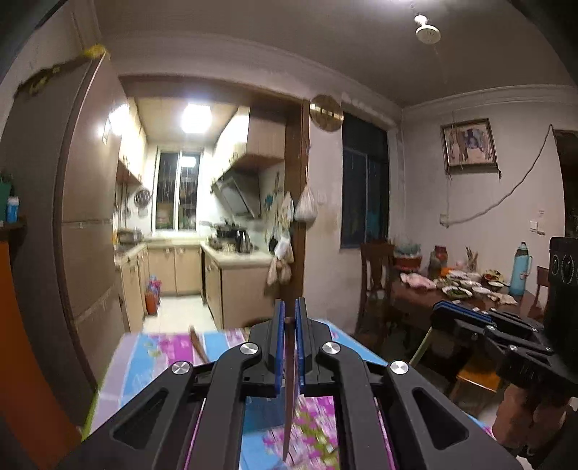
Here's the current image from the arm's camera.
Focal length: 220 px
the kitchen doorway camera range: 9.3 ft.
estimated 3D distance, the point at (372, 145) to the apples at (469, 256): Not found.
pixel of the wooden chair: (374, 278)
